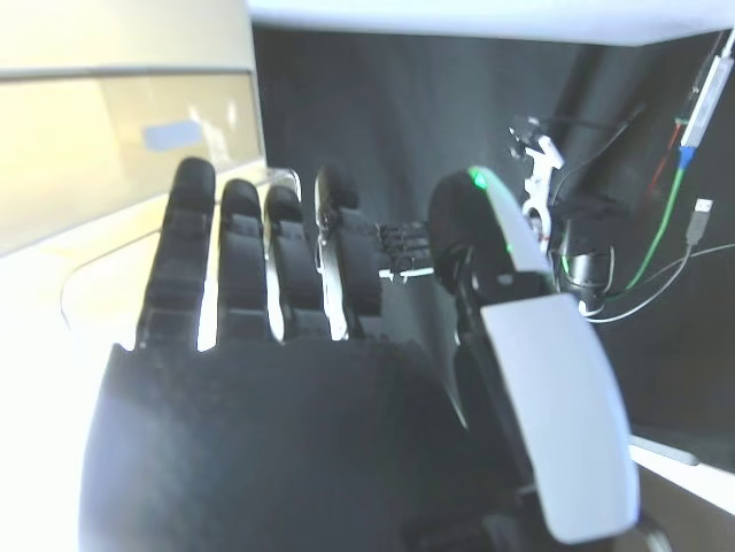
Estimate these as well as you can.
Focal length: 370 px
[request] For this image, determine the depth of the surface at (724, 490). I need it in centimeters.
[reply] Depth: 34.6 cm.
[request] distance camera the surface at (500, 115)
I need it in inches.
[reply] Roughly 23.1 in.
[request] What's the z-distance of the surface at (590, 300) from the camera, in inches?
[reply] Somewhere near 17.5 in.
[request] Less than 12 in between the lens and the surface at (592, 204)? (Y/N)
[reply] N
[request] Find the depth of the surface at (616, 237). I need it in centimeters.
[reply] Close to 41.3 cm.
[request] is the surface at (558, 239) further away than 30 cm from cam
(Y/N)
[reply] Y
